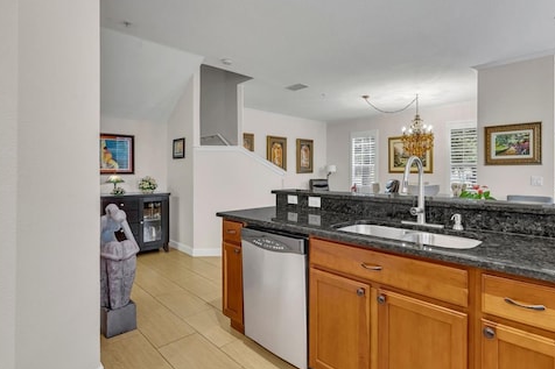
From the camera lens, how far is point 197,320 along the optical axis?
2.66m

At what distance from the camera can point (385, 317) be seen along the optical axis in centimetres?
145

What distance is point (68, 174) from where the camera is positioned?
168 centimetres

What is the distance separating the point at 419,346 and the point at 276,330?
0.93m

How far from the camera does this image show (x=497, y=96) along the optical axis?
3972 mm

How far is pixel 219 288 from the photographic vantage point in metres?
3.37

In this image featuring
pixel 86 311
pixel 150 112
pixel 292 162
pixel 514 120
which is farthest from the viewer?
pixel 292 162

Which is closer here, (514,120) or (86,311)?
(86,311)

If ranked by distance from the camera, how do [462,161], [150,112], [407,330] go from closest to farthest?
1. [407,330]
2. [150,112]
3. [462,161]

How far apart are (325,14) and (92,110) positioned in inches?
85.0

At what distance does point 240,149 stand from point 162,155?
143 cm

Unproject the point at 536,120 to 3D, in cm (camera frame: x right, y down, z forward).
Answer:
(330, -82, 366)

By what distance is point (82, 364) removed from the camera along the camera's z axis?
180 cm

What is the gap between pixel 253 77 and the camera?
16.0 ft

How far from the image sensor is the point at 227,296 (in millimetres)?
2457

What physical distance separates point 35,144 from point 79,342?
1.06 m

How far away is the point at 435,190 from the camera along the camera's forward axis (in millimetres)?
5212

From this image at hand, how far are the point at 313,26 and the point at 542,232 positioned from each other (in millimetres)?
2650

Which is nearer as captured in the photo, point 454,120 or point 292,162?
point 454,120

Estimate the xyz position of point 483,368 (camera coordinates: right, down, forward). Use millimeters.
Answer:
(783, 696, 1144)

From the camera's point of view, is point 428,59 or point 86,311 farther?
point 428,59

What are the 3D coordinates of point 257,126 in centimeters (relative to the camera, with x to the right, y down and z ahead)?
(-46, -140, 739)

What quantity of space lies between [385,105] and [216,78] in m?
3.63
